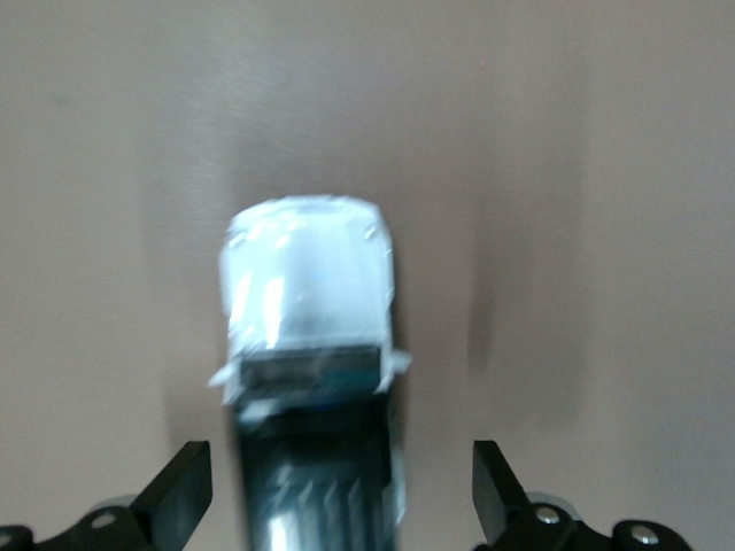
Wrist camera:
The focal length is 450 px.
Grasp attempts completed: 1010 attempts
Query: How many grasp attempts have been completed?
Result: 1010 attempts
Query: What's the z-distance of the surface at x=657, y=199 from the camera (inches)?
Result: 6 inches
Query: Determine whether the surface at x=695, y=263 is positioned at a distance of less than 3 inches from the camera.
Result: nope
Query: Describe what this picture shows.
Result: A slightly blurry toy vehicle with a pale front and a dark rear sits on a plain beige surface, with two black gripper fingers at the bottom of the view.
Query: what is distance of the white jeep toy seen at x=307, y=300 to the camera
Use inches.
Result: 6 inches
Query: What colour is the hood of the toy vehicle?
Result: The hood of the toy vehicle is white.
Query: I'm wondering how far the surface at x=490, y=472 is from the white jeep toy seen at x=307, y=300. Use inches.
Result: 3 inches
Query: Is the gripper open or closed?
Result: It is open.
